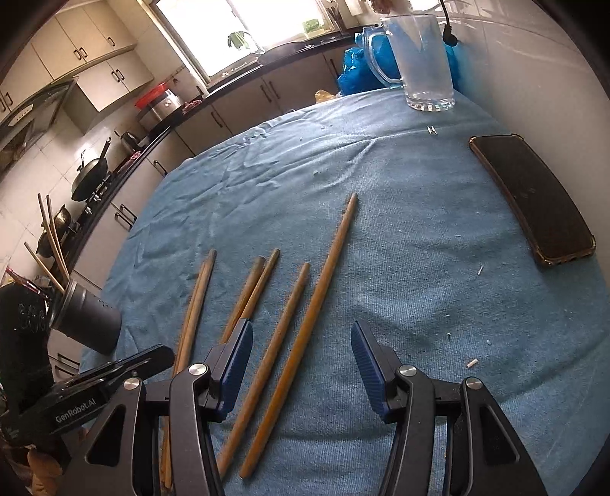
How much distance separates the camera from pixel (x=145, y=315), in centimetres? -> 23.5
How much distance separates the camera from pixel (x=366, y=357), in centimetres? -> 9.0
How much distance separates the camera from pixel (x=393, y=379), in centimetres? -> 7.2
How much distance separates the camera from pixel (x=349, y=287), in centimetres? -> 15.6
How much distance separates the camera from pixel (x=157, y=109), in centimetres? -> 107.7
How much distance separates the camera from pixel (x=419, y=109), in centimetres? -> 24.9
